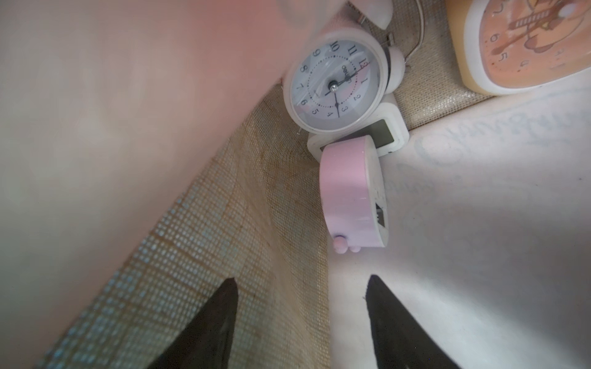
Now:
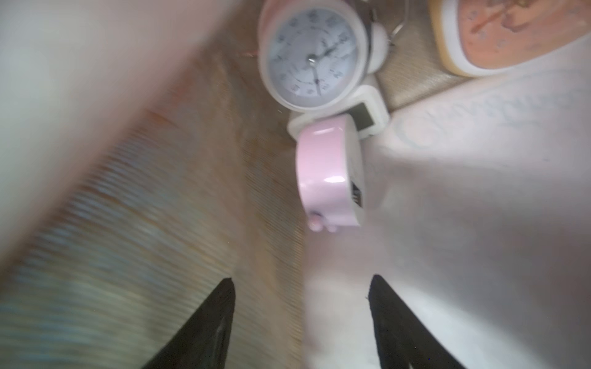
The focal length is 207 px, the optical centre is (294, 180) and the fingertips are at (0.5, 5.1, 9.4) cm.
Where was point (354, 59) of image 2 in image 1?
[374, 83]
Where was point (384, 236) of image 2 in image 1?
[409, 255]
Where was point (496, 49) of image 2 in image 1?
[519, 69]
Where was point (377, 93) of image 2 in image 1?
[397, 112]
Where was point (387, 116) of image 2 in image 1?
[407, 133]
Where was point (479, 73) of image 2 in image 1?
[502, 92]
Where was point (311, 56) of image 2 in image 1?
[332, 82]
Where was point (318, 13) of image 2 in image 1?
[340, 43]
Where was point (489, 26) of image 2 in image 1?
[512, 48]
